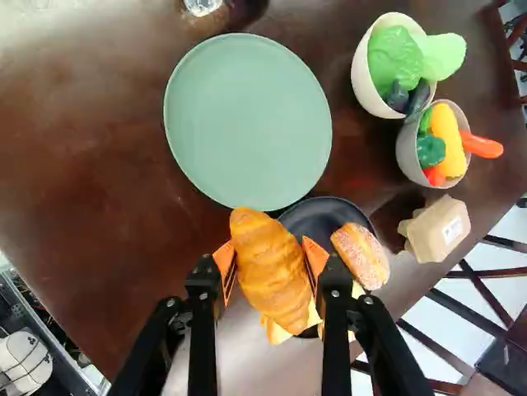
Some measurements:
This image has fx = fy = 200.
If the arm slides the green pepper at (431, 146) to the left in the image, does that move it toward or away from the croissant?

toward

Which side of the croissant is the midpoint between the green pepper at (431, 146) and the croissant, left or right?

right

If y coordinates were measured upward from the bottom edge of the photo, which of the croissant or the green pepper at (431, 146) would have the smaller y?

the croissant

